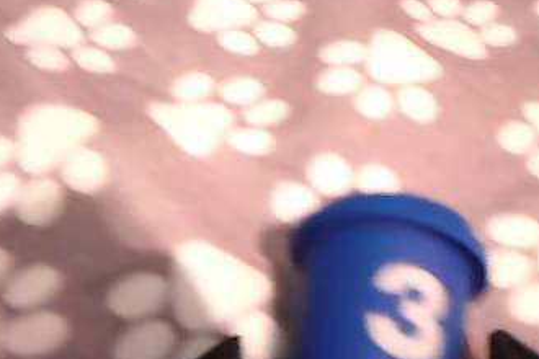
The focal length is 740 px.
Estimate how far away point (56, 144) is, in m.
0.169
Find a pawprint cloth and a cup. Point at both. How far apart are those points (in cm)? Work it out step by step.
Pawprint cloth: pixel (494, 12), depth ~ 21.6 cm
Cup: pixel (391, 261), depth ~ 11.9 cm
Gap across the image ~ 7.5 cm
Depth gap = 21.6 - 11.9 = 9.7 cm
Straight-line distance = sqrt(gap across the image**2 + depth gap**2) = sqrt(7.5**2 + 9.7**2) = 12.3 cm
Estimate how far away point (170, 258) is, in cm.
15.1
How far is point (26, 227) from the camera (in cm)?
15.3
